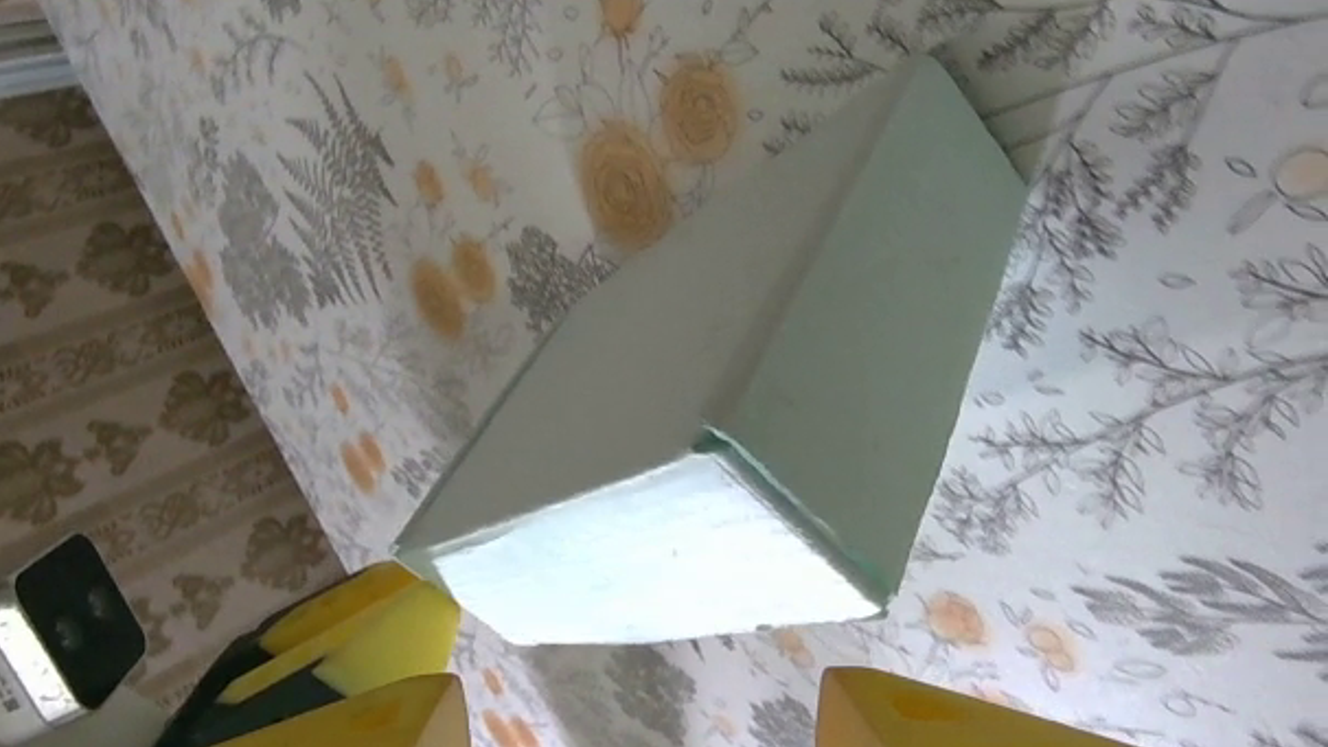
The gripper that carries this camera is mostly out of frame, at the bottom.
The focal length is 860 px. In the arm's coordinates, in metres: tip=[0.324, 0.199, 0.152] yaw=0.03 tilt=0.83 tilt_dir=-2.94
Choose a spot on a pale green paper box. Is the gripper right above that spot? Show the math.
Pale green paper box: pixel (711, 454)
Spot straight below the gripper: (1134, 303)
Offset right in the picture ≈ -0.020 m
Offset up in the picture ≈ 0.009 m (measured in the arm's xy plane; from this camera angle, the point appears below the landing spot)
Picture right, in the arm's axes = (cos(yaw), sin(yaw)) = (cos(0.03), sin(0.03)) = (1.000, 0.030)
Picture up, in the arm's axes = (-sin(yaw), cos(yaw)) = (-0.030, 1.000)
Move = offset right × picture right + offset up × picture up = -0.020 × (1.000, 0.030) + 0.009 × (-0.030, 1.000) = (-0.020, 0.008) m
Goal = tip + move = (0.324, 0.199) + (-0.020, 0.008) = (0.304, 0.207) m
Distance to move = √((-0.020)² + 0.008²) = 0.022 m
Lined up (within 0.02 m)? 0.022 ≥ 0.02, so no
